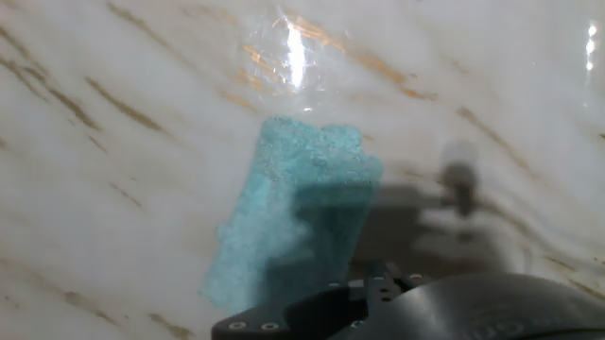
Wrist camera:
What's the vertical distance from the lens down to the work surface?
337 mm
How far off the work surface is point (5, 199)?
0 mm
